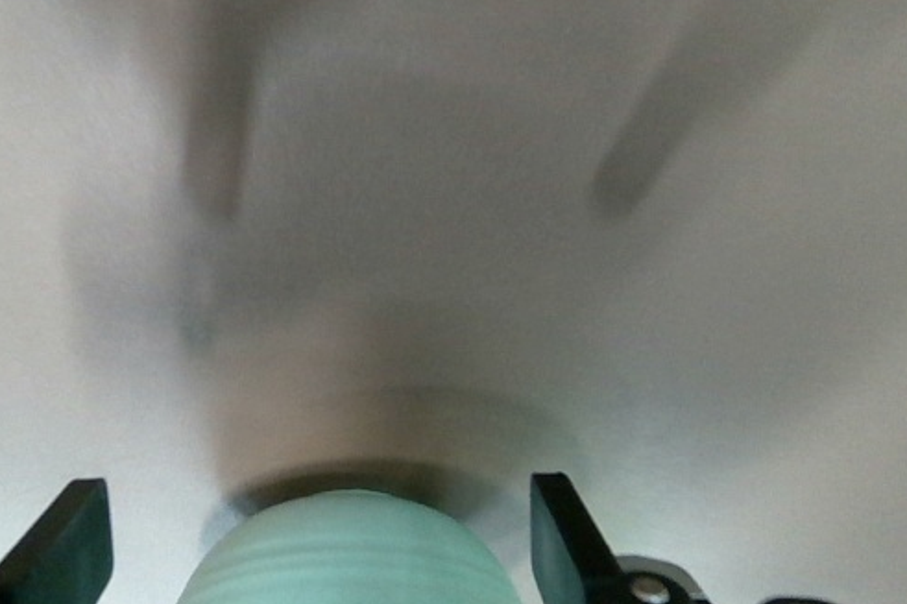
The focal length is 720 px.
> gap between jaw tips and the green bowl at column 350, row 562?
The gap is 0.028 m.
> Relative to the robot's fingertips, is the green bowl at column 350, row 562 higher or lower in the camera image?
The green bowl at column 350, row 562 is lower in the camera image.
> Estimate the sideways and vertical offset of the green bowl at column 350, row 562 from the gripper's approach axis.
You'd move 0.006 m to the right and 0.025 m down.
